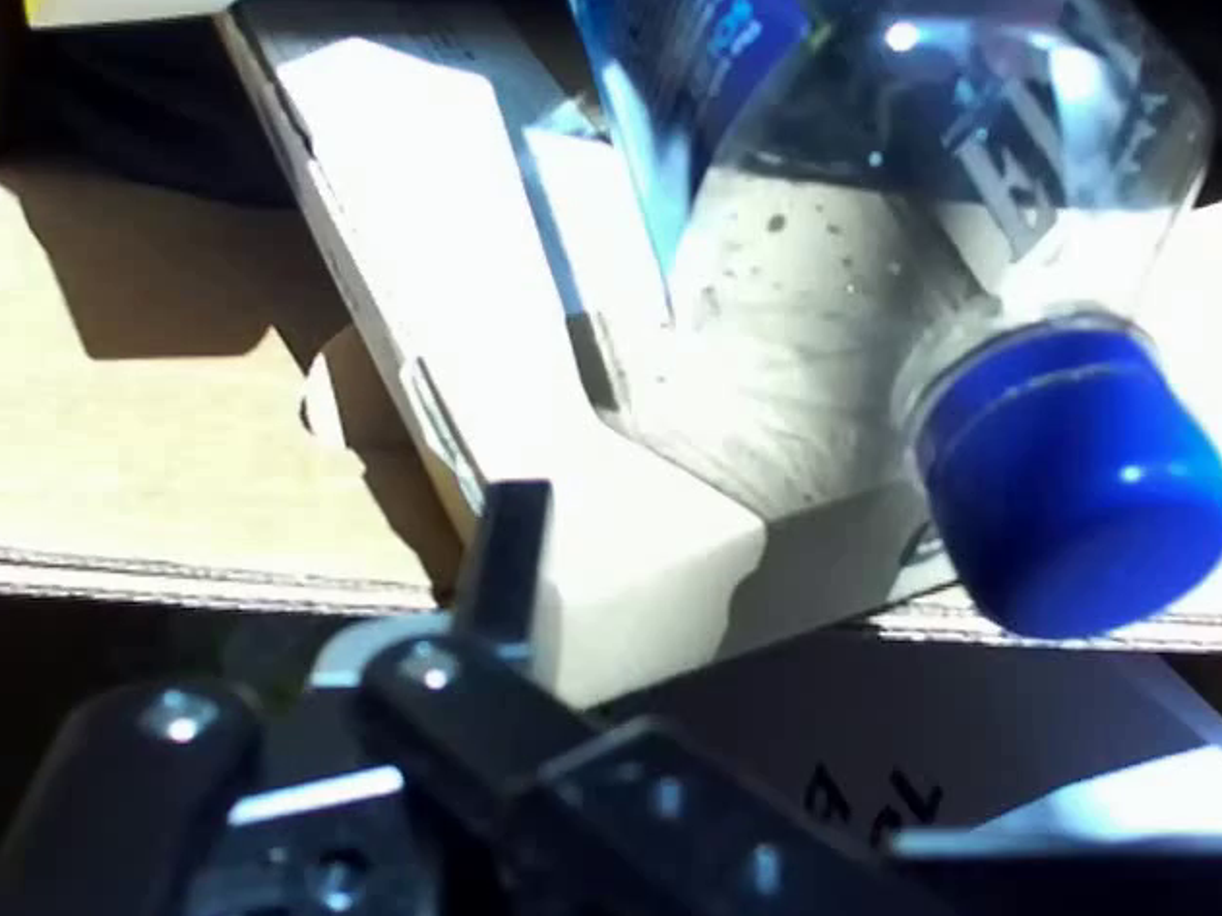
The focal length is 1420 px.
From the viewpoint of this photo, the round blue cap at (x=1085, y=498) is 14 cm away.
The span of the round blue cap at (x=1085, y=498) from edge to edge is 3 cm.
